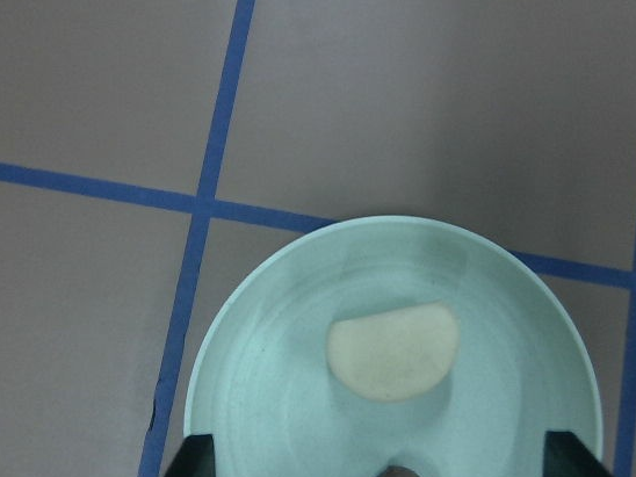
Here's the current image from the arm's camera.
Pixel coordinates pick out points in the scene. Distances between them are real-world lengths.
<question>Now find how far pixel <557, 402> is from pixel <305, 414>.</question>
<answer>~0.130 m</answer>
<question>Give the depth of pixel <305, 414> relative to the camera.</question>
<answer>~0.273 m</answer>
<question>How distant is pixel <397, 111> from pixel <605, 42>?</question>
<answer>~0.127 m</answer>
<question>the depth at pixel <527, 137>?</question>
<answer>~0.295 m</answer>
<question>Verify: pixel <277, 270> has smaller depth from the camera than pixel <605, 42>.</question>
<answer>Yes</answer>
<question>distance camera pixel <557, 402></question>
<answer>~0.270 m</answer>
